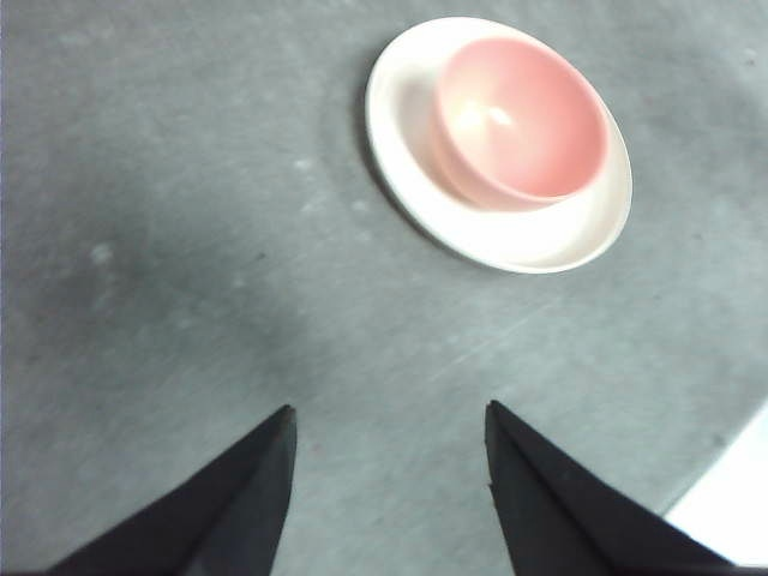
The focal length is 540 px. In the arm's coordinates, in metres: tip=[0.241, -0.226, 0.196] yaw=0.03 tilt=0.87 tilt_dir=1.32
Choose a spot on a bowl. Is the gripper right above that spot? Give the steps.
Bowl: pixel (517, 120)
Where the gripper would land: (287, 498)
Gap right in the picture ≈ 0.145 m
Gap up in the picture ≈ 0.266 m
Picture right, in the arm's axes = (cos(yaw), sin(yaw)) = (cos(0.03), sin(0.03)) = (1.000, 0.030)
Picture up, in the arm's axes = (-sin(yaw), cos(yaw)) = (-0.030, 1.000)
Move = gap right × picture right + gap up × picture up = 0.145 × (1.000, 0.030) + 0.266 × (-0.030, 1.000) = (0.137, 0.270) m
New position = tip + move = (0.241, -0.226) + (0.137, 0.270) = (0.378, 0.044) m
Distance to move = √(0.137² + 0.270²) = 0.303 m
Lined up (within 0.02 m)? 0.303 ≥ 0.02, so no
